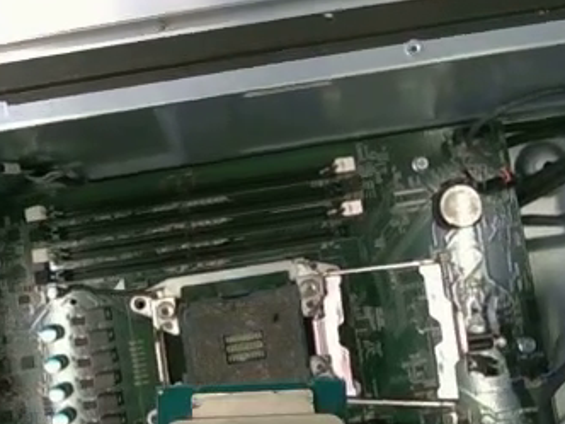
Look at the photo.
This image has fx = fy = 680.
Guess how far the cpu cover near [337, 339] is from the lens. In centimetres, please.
32.1

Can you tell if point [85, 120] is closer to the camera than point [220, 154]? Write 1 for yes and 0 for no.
1

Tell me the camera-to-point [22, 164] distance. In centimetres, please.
28.6

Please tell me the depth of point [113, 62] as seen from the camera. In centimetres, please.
18.3

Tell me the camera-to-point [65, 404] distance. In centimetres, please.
31.4

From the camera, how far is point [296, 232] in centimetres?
33.0

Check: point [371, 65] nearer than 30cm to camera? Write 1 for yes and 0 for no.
1

